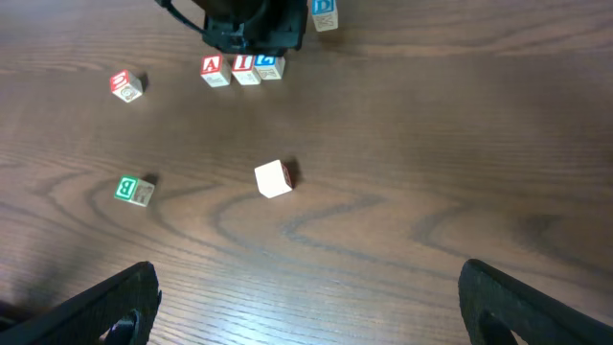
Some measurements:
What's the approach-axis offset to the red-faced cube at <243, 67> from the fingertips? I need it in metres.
0.350 m
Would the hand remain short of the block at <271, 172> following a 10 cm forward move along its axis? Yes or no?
yes
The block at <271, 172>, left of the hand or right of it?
left
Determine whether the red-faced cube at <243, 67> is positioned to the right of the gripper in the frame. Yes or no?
no
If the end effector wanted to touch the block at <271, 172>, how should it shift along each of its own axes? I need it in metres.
0.037 m left / 0.073 m down / 0.238 m forward
